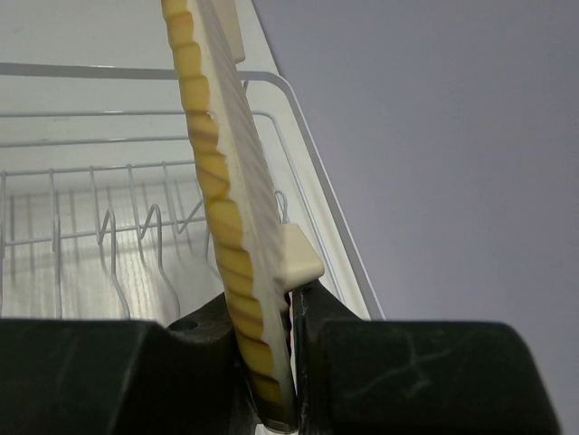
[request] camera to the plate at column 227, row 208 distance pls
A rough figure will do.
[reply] 7 centimetres
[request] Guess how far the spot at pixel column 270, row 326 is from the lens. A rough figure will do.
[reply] 7 centimetres
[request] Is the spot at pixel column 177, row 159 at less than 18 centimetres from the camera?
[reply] nope
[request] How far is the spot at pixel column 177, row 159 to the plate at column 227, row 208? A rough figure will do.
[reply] 30 centimetres
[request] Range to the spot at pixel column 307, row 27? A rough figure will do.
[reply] 38 centimetres
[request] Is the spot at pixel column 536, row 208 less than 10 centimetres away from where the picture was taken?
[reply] nope
